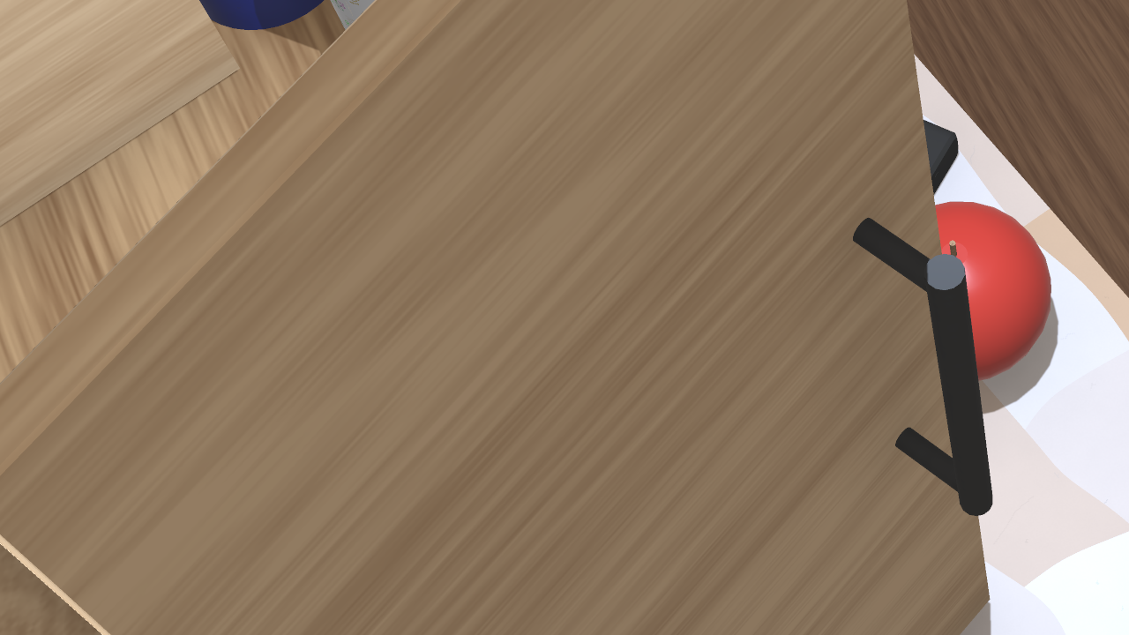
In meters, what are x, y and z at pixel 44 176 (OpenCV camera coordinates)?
(-0.248, -0.067, 1.209)

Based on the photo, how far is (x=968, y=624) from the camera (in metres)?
1.042

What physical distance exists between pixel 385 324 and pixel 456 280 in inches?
0.83

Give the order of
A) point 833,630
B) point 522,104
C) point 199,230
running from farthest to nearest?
point 833,630
point 522,104
point 199,230

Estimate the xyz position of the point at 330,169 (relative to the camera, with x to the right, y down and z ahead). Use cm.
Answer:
(-4.5, -2.8, 48.1)

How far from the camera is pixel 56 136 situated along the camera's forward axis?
1.191 meters

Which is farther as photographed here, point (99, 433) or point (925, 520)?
point (925, 520)

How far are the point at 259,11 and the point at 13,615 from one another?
75.0cm

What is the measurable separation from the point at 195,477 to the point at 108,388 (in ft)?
0.153

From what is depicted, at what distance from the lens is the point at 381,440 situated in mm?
560

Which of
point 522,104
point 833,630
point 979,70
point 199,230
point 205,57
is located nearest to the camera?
point 199,230

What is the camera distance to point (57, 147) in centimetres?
119.8

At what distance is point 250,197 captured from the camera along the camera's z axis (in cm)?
47.1

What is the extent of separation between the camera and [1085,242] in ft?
6.716

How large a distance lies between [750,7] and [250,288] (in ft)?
0.495

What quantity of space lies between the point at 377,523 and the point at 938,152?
58.6 centimetres

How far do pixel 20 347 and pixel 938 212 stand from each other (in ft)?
1.436

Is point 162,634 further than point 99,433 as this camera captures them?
Yes

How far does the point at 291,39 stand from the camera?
1236mm

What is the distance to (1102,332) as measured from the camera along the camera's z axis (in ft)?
3.564

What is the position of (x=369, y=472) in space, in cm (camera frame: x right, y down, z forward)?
(-4.4, 3.5, 56.4)

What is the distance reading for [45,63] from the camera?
3.771 ft
